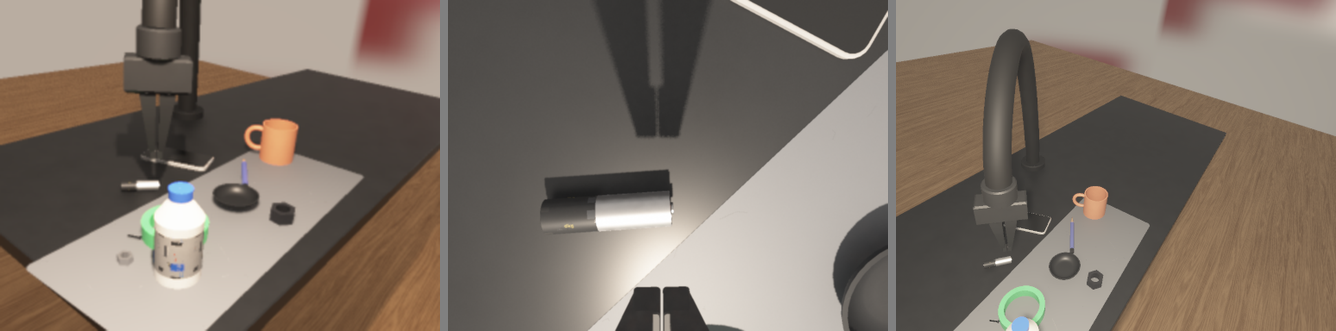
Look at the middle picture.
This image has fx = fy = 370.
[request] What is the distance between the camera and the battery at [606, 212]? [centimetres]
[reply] 18.2 cm from the camera.
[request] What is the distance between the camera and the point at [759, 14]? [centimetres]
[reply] 17.4 cm from the camera.
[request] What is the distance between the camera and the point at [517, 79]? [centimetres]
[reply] 18.3 cm from the camera.
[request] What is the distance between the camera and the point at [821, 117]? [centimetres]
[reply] 18.9 cm from the camera.
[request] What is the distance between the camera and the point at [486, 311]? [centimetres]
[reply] 21.5 cm from the camera.
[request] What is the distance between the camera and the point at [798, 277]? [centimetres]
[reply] 21.2 cm from the camera.
